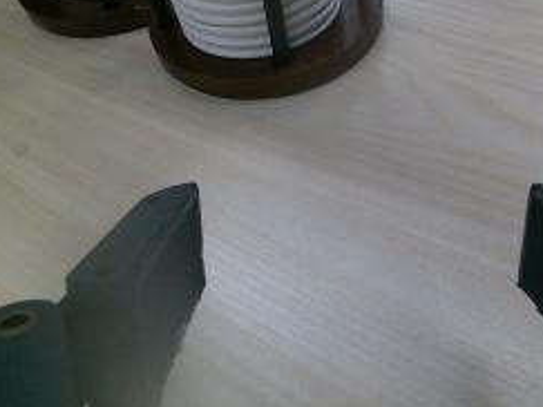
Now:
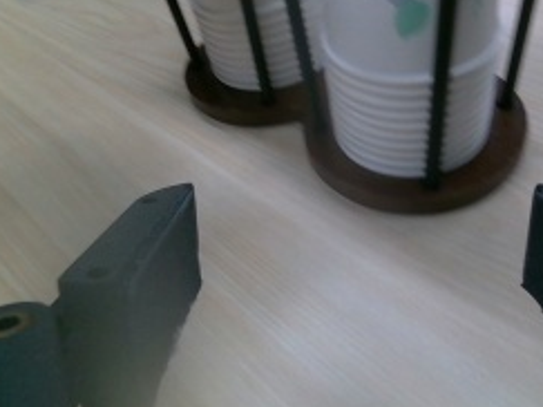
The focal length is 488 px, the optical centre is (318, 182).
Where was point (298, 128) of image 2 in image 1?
[146, 31]
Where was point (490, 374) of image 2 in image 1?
[348, 234]
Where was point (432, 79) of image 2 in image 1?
out of view
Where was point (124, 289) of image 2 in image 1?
on the gripper
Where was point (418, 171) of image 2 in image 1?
[266, 48]
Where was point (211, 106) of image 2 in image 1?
[49, 19]
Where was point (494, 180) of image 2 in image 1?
[349, 51]
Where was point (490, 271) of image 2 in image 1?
[348, 140]
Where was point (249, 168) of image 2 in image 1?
[95, 78]
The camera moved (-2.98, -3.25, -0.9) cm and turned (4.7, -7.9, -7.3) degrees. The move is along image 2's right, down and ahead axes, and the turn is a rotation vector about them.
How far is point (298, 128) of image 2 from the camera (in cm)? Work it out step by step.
In image 1: (146, 31)
Lens distortion: small
Corrected for the turn = (146, 31) rotated by (-4.7, 7.9, 7.3) degrees = (238, 63)
Shift in y = 63 - 128 = -65 px
Pixels from centre = 63 - 182 = -119 px
Depth = (focal length * move down - pixels from centre * move ahead) / shift = (488 * (-3.25) - (-119) * (-0.9)) / (-65) = (-1586 - 107.1) / (-65) = -1693.1 / (-65) = 26.0 cm
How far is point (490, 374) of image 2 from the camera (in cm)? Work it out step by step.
In image 1: (348, 234)
Lens distortion: small
Corrected for the turn = (348, 234) rotated by (-4.7, 7.9, 7.3) degrees = (407, 284)
Shift in y = 284 - 374 = -90 px
Pixels from centre = 284 - 182 = 102 px
Depth = (focal length * move down - pixels from centre * move ahead) / shift = (488 * (-3.25) - 102 * (-0.9)) / (-90) = (-1586 - (-91.8)) / (-90) = -1494.2 / (-90) = 16.6 cm
